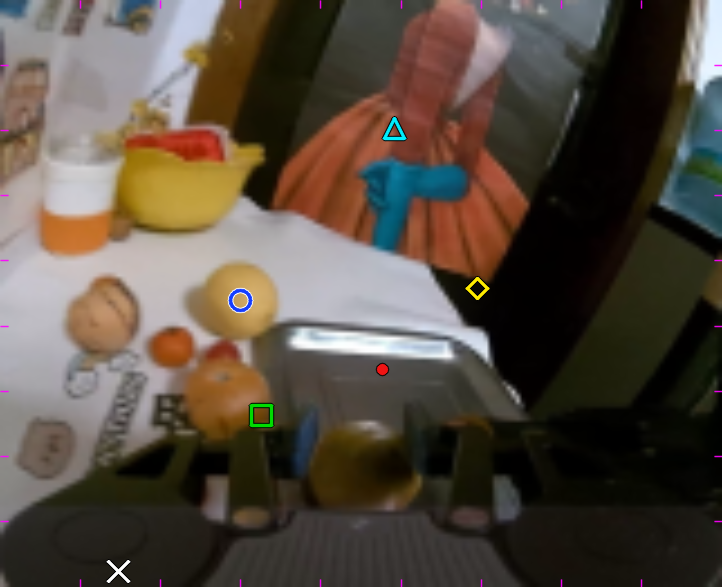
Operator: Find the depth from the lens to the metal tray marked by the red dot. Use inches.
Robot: 11.7 in.
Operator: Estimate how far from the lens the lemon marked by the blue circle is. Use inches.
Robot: 9.7 in.
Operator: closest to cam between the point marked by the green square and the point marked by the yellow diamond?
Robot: The point marked by the green square.
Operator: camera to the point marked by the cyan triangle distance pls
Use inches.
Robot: 28.9 in.
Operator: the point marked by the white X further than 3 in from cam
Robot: Nope.
